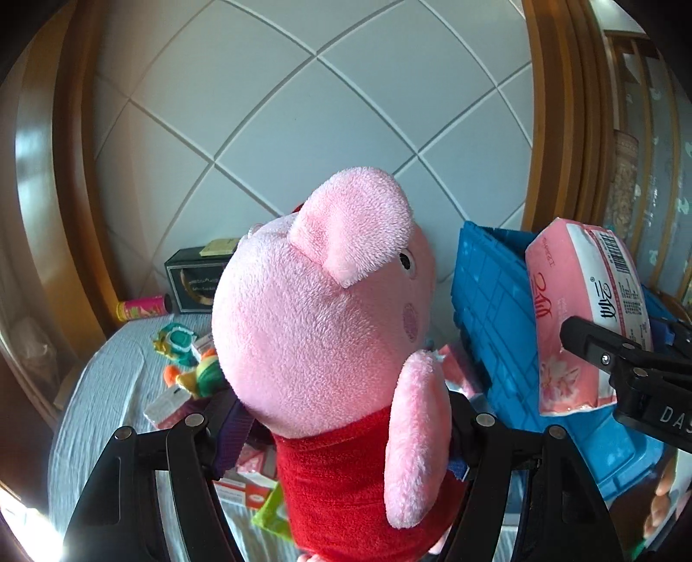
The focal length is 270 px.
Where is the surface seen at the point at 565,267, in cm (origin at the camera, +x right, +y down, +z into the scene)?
(13.4, -1.7, 11.6)

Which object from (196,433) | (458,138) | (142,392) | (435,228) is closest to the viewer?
(196,433)

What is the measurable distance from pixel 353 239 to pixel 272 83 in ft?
2.503

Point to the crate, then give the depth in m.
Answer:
(489, 303), 0.425 m

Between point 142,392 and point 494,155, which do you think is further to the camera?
point 494,155

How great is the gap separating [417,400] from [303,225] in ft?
0.192

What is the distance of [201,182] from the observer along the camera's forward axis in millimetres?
660

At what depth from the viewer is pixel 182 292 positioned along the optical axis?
69.9cm

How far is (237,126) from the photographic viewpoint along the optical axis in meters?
0.594

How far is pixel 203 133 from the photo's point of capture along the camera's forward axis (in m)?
0.585

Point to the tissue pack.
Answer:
[579, 311]

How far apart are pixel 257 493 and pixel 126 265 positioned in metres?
0.884

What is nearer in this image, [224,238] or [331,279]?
[331,279]

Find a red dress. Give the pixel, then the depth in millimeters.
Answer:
(339,483), 76 millimeters

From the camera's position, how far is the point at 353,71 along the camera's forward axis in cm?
54.9

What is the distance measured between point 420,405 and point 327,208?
0.059 meters

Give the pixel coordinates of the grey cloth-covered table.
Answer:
[104,389]

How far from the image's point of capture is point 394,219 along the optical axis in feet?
0.216

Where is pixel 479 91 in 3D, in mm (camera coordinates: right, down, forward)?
(449, -662, 584)

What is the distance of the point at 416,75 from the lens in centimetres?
56.2

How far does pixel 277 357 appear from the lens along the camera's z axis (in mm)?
77
